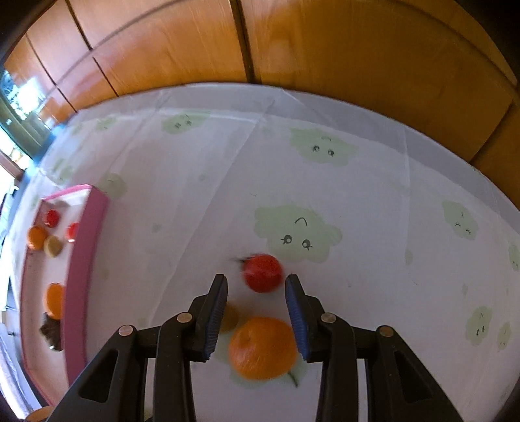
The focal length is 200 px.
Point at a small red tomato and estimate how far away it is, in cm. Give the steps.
Pixel: (262, 271)
Edges: (243, 275), (282, 270)
Size in the image = √((282 - 243)² + (275 - 270)²) = 39 px
Real size ≈ 2.6 cm
Distance from the camera = focal length × real size / size in the image = 200 × 2.6 / 39 = 13.3 cm
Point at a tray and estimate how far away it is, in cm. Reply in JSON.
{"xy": [87, 208], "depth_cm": 14.5}
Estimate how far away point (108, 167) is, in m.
0.201
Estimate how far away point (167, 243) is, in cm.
15.1
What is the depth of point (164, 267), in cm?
14.4
